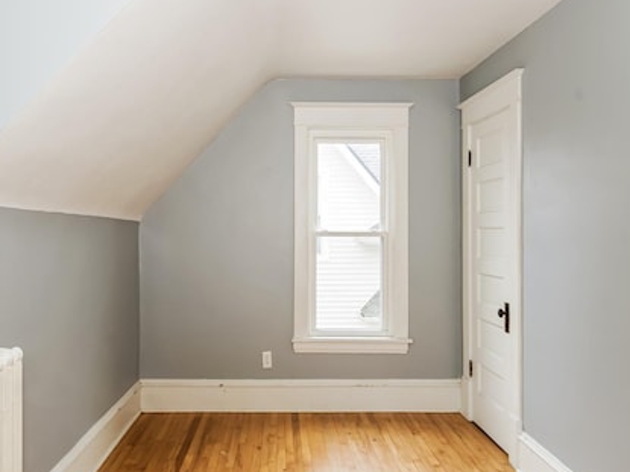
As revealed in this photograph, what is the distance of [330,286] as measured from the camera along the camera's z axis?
441 cm

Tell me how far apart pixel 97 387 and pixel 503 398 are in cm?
246

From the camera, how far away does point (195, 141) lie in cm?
382

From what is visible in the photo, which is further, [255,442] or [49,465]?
[255,442]

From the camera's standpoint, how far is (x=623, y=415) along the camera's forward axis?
2.41 m

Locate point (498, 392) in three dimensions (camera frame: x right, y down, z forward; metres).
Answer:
(1.16, 0.99, 3.70)

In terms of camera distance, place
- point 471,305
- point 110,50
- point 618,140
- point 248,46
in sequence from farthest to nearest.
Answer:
1. point 471,305
2. point 248,46
3. point 618,140
4. point 110,50

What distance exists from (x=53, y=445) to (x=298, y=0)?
242 centimetres

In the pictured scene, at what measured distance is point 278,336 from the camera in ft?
14.2

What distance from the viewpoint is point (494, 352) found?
377 centimetres

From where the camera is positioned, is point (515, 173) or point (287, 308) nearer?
point (515, 173)

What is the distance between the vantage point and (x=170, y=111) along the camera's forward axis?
9.58ft

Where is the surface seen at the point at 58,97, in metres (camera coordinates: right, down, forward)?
(-0.86, -0.47, 1.86)

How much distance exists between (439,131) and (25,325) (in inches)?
127

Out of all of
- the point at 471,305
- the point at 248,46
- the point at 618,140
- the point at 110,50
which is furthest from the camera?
the point at 471,305

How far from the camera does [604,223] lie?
8.28ft

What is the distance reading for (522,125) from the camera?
328 cm

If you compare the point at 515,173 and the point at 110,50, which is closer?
the point at 110,50

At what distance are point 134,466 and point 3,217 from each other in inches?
69.7

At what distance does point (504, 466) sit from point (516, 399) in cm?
41

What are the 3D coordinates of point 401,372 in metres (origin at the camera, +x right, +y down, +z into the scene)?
(0.65, 1.04, 4.38)

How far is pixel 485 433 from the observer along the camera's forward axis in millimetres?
3906

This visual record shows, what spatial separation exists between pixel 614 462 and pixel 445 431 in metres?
1.58
